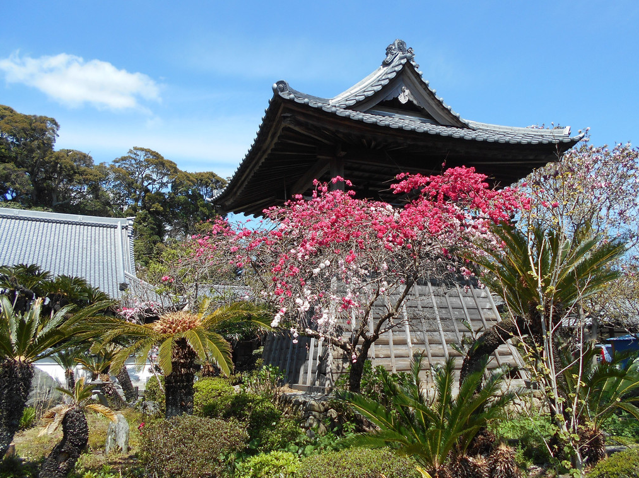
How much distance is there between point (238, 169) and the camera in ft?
30.3

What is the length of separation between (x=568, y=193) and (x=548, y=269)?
97 centimetres

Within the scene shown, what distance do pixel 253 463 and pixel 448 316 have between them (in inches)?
191

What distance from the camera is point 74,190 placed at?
36.0 metres

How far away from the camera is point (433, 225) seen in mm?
6098

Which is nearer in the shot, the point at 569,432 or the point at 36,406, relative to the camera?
the point at 569,432

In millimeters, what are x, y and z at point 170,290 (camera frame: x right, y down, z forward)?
(-3309, 1139, 9209)

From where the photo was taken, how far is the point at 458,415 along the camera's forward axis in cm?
480

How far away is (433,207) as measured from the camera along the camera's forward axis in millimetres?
6962

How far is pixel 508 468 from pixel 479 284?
3267 mm

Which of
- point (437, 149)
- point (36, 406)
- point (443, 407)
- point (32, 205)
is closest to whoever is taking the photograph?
point (443, 407)

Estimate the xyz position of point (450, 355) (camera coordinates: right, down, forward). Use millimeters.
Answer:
(2345, 2081, 7531)

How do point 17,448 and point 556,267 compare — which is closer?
point 556,267

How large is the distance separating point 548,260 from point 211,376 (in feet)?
26.7

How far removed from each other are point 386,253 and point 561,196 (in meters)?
2.49

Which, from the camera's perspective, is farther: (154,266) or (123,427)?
(154,266)

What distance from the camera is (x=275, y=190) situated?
1094cm

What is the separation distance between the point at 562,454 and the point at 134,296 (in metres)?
11.0

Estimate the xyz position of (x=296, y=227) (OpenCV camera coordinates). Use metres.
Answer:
(-0.38, -0.18, 6.84)

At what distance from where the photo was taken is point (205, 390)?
312 inches

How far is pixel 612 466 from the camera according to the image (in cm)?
432

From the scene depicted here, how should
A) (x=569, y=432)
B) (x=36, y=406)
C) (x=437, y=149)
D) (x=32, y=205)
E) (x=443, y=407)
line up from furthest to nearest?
(x=32, y=205)
(x=36, y=406)
(x=437, y=149)
(x=443, y=407)
(x=569, y=432)

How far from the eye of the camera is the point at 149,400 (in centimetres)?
976
